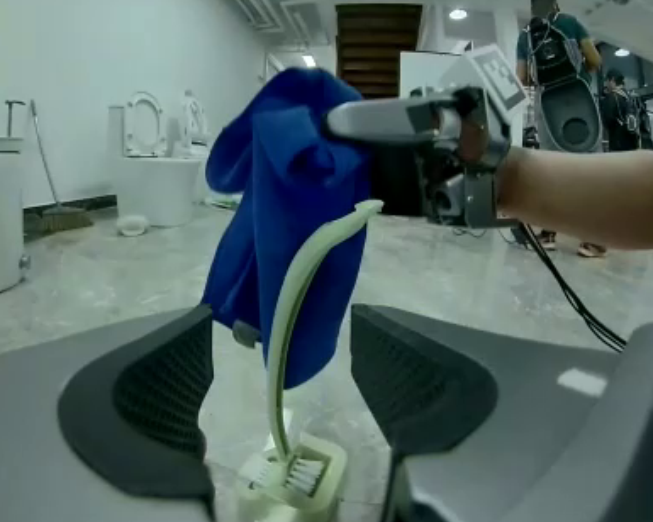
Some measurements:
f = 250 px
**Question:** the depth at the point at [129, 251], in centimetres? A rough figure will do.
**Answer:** 91 cm

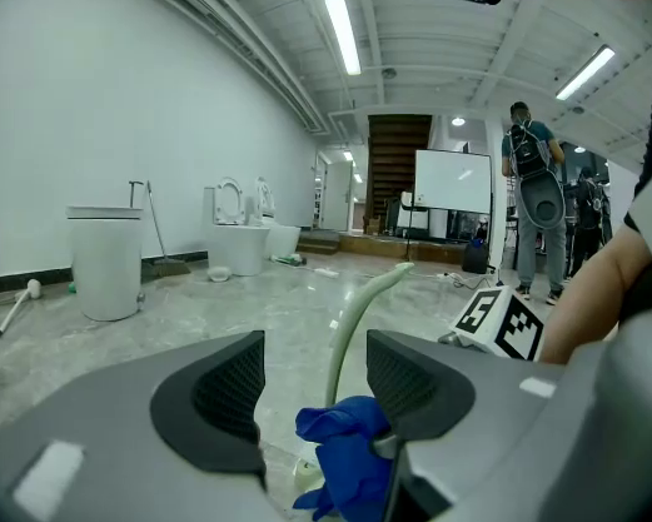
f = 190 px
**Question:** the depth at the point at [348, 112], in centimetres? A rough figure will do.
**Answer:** 279 cm

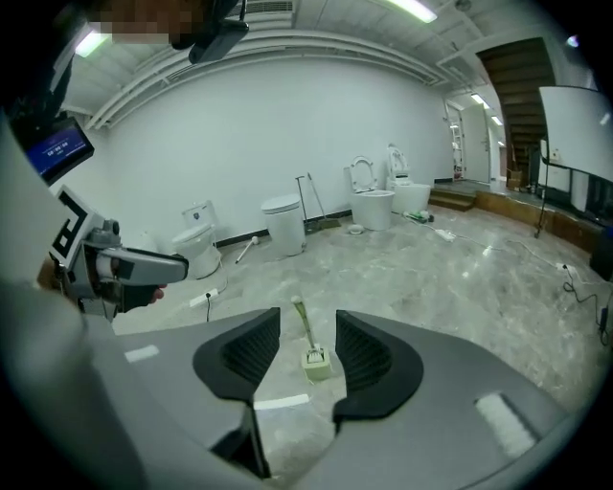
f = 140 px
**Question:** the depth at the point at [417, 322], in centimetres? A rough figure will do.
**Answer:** 41 cm

